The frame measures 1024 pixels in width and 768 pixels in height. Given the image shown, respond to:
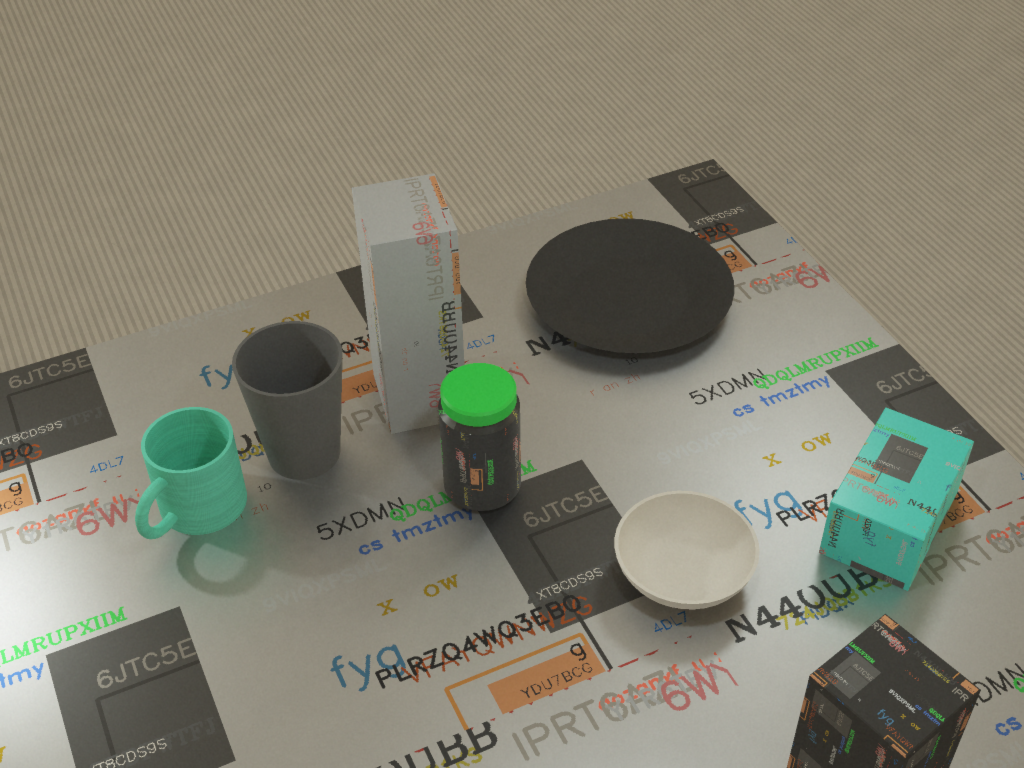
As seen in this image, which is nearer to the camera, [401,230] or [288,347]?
[401,230]

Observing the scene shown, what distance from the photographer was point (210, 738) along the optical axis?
97.4cm

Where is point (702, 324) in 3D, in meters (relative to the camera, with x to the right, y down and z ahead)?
(0.177, -0.055, 1.260)

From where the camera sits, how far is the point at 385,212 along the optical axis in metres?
1.07

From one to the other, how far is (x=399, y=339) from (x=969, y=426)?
50.1 centimetres

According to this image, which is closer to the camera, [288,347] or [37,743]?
[37,743]

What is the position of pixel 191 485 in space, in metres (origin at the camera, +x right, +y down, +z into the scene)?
(-0.252, 0.080, 1.067)

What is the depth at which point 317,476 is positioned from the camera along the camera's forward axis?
3.779 feet

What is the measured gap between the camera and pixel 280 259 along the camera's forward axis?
2.83 metres

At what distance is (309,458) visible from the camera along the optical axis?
44.44 inches

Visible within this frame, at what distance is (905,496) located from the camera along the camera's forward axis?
104.5cm

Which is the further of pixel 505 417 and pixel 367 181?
pixel 367 181

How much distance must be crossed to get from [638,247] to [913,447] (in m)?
0.38

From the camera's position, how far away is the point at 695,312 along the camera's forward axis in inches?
50.46

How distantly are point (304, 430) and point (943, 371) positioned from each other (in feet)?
5.80

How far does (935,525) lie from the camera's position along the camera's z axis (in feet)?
3.47

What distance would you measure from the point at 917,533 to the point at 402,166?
7.222 ft
